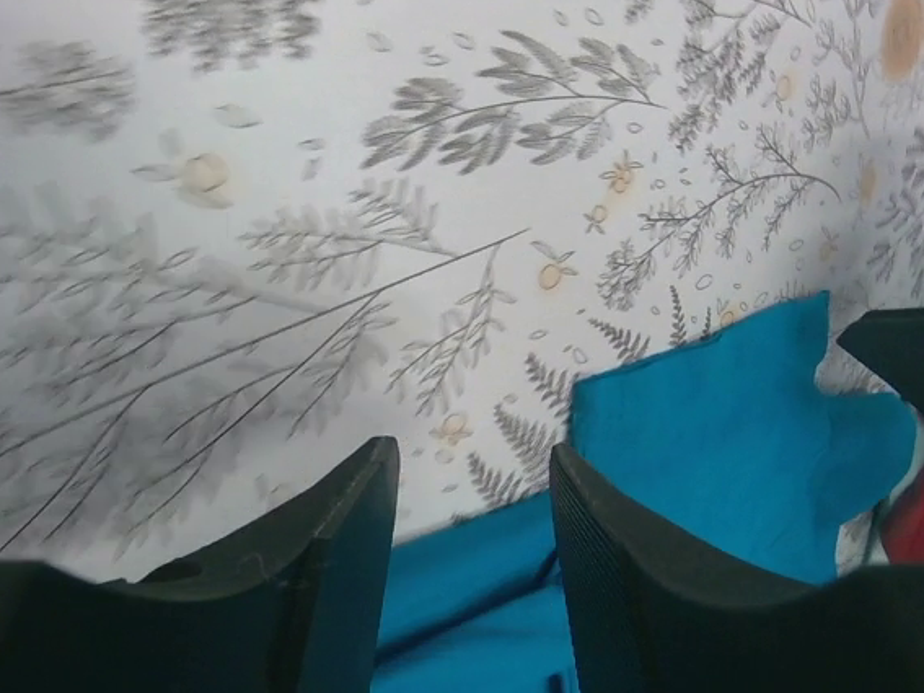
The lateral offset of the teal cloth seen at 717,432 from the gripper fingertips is 107 millimeters to the right.
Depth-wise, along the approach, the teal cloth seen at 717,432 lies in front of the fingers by 77 millimeters.
